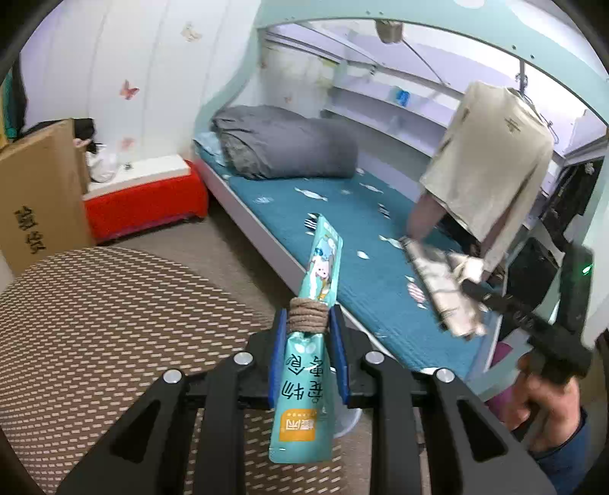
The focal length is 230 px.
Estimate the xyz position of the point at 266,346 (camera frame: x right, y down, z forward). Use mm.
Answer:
(-15, 36, 86)

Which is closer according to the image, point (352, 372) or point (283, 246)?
point (352, 372)

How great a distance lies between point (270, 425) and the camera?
17.7cm

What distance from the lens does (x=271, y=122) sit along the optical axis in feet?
4.17

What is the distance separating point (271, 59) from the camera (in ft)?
4.14

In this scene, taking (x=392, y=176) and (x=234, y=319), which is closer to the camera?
(x=234, y=319)

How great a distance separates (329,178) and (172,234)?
3.522ft

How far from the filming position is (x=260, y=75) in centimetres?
131.5

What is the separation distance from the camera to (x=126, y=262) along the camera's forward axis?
0.26 meters

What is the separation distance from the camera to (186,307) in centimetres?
24.8

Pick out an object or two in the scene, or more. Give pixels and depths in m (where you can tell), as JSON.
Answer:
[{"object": "rolled grey quilt", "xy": [281, 142], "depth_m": 1.161}, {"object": "bed", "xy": [362, 243], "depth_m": 0.973}, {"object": "brown hair tie", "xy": [307, 314]}, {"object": "red box", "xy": [144, 201], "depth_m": 1.081}, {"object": "beige shirt", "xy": [491, 152], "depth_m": 0.567}, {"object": "cardboard box", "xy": [37, 190]}]

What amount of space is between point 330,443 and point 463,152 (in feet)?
3.03

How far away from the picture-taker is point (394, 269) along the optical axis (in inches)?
34.96

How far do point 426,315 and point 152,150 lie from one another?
5.838 ft

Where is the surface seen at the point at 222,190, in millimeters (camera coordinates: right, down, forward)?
(-454, -342, 1175)

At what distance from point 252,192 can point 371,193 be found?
0.81 m

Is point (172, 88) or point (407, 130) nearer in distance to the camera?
point (172, 88)

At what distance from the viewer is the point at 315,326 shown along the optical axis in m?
0.11
